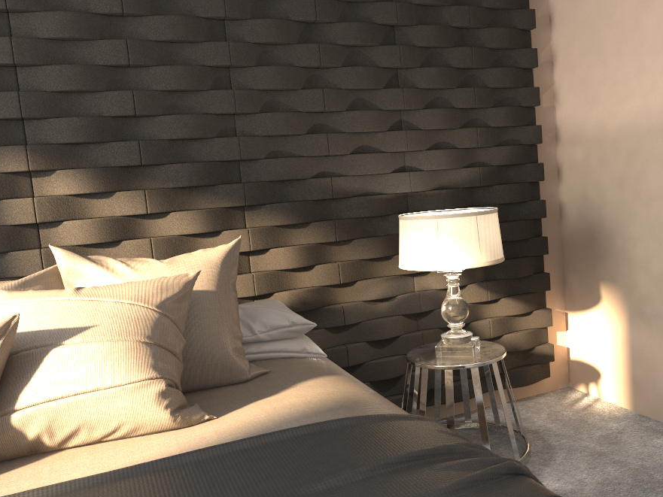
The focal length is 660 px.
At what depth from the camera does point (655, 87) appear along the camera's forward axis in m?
2.84

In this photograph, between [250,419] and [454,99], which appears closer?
[250,419]

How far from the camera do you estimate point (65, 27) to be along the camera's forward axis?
8.81 feet

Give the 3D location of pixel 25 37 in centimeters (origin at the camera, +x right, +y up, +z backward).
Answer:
(-114, 79, -265)

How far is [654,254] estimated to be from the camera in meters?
2.95

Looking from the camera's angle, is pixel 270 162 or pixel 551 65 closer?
pixel 270 162

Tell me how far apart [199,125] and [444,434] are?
1767mm

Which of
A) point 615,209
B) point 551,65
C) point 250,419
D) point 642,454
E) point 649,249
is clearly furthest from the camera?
point 551,65

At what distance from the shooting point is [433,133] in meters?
3.26

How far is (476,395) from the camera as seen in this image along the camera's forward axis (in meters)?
2.70

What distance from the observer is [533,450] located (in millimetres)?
2884

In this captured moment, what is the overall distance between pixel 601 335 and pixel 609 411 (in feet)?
1.30

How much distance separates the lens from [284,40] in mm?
2961

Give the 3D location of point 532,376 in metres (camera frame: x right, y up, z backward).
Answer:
(1.09, -0.70, -3.49)

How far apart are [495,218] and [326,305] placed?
900 mm

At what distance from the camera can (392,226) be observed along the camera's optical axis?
3.20m

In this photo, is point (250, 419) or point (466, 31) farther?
point (466, 31)

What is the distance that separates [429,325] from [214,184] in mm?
1249

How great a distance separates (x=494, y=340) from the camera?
344 centimetres

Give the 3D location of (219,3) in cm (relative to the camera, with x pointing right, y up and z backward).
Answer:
(-46, 103, -287)

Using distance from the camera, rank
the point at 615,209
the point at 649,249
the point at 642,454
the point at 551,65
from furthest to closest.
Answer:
the point at 551,65 → the point at 615,209 → the point at 649,249 → the point at 642,454

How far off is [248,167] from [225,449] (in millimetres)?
1611

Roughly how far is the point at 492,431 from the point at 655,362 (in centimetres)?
86
